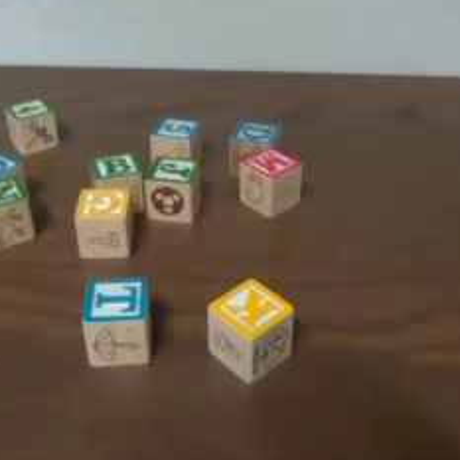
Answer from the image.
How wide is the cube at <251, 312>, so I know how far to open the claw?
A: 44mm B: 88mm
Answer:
A
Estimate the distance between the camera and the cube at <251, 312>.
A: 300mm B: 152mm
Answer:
A
